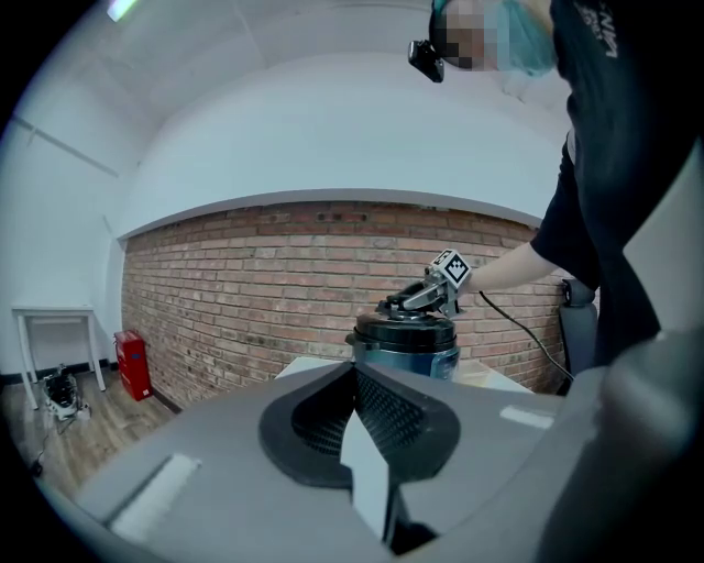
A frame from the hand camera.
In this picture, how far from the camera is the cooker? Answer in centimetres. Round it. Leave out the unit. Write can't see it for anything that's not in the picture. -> 29
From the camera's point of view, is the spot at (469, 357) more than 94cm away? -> No
